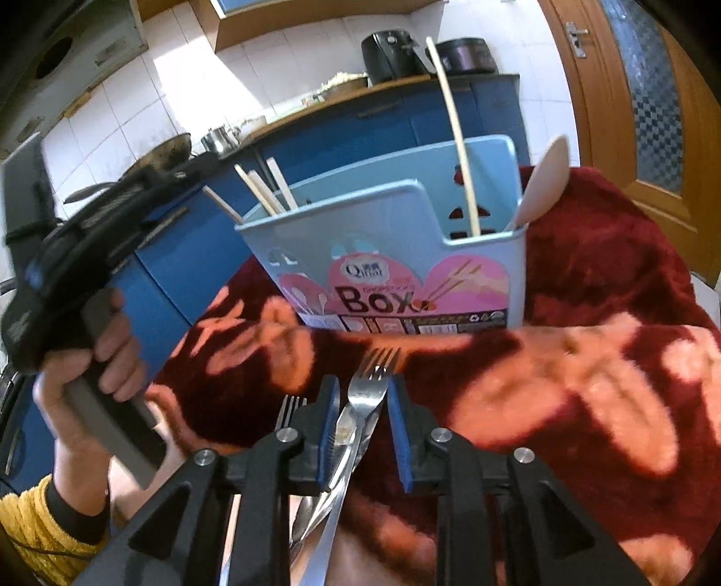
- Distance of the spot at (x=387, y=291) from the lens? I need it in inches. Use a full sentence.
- Along the camera's viewing axis, the spot at (x=387, y=291) is 6.6 inches out.
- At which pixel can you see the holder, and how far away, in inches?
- (x=396, y=252), 5.7 inches
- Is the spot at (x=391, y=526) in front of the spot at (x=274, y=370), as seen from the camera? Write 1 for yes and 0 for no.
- 1
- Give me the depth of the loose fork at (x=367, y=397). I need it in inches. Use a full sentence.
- In this image, the depth of the loose fork at (x=367, y=397) is roughly 6.1 inches.
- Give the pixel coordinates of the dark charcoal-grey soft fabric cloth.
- I can't see the dark charcoal-grey soft fabric cloth here.
